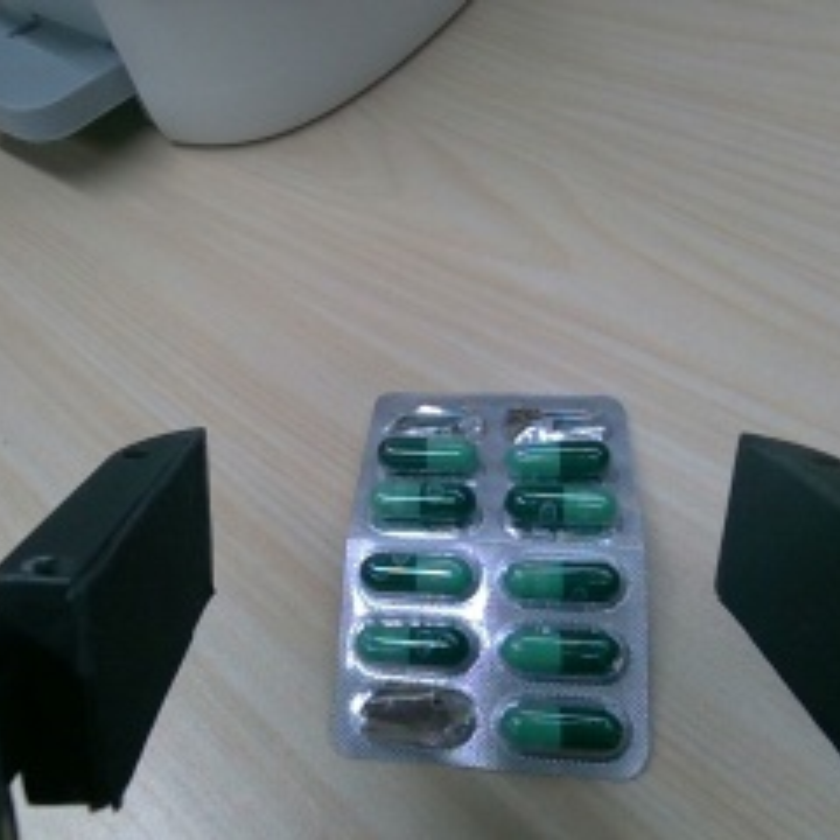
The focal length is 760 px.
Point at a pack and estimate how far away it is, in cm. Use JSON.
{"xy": [498, 579], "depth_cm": 13.9}
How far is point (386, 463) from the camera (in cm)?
15.6
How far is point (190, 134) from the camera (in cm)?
23.7
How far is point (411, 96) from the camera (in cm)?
24.4
